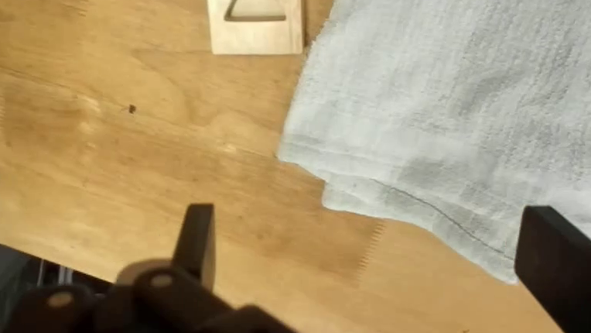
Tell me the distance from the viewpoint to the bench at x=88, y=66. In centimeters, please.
36.4 cm
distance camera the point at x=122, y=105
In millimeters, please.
374 mm
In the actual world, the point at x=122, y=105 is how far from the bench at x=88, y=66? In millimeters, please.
33 mm
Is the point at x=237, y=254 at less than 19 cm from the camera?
no
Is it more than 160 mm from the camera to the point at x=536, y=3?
yes
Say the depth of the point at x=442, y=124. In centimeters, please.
33.7 cm
